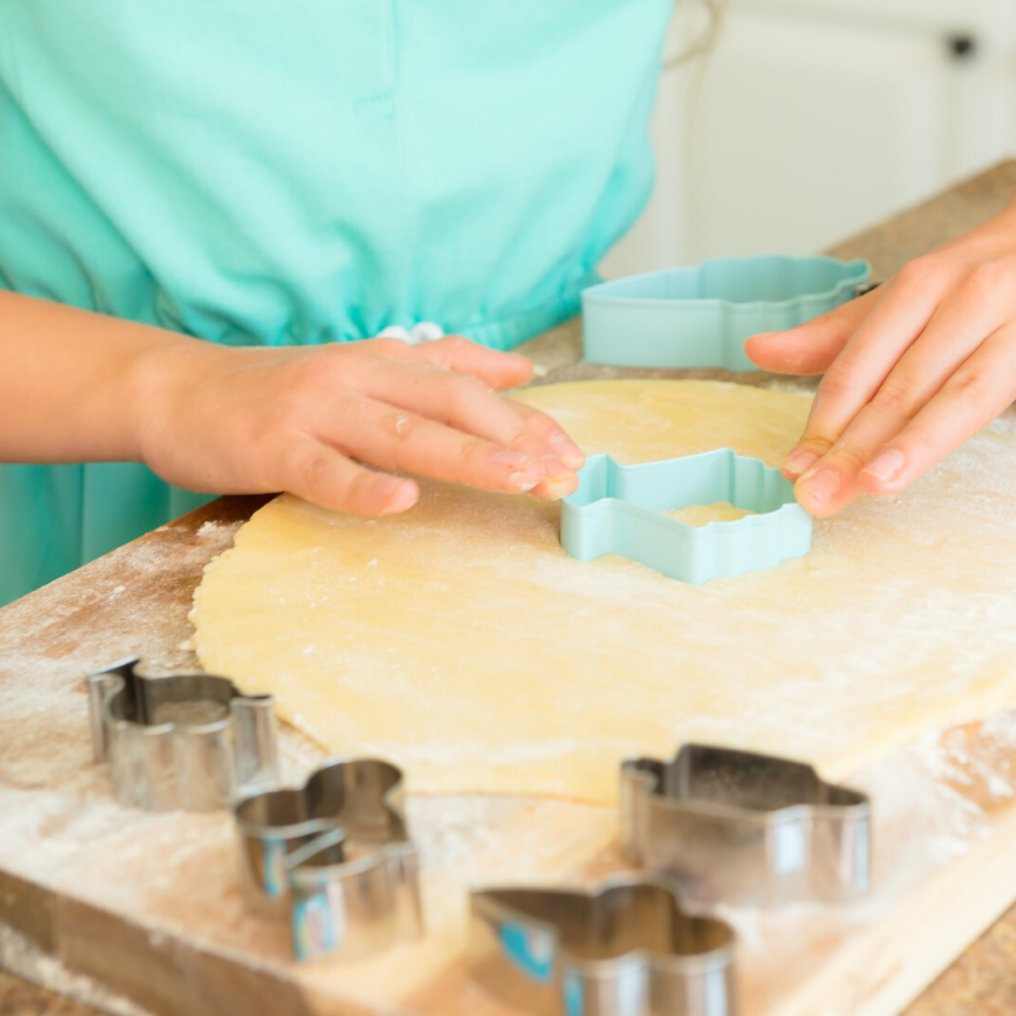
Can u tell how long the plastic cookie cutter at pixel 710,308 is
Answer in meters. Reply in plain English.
The estimate for the length of the plastic cookie cutter at pixel 710,308 is 0.090 m.

